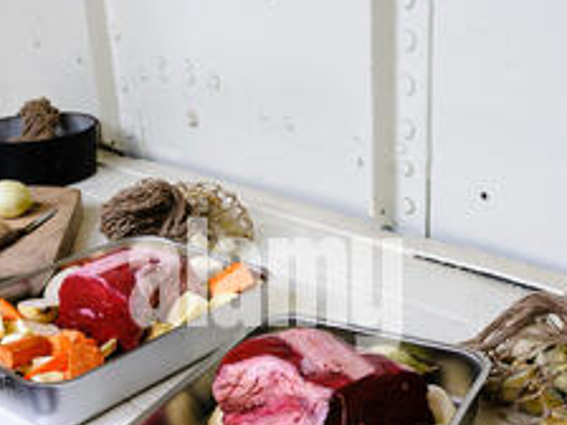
Who's closer to the camera, the raw red meat at (315,406) or the black frying pan at (8,147)?
Answer:
raw red meat
What's the length of the vector from the black frying pan at (8,147) to the raw red meat at (315,406) (meters)? Digits only.
Answer:
1.01
